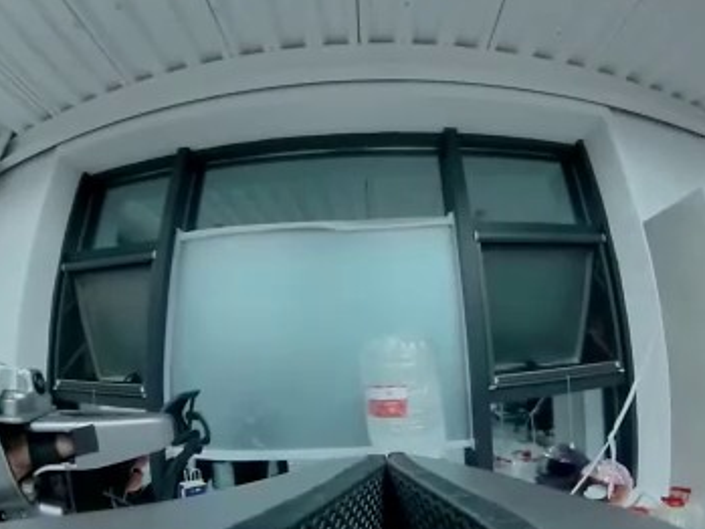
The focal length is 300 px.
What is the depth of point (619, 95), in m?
1.482
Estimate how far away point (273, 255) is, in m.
1.551
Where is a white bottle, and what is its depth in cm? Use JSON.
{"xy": [403, 388], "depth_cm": 90.8}
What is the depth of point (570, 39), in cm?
126.1
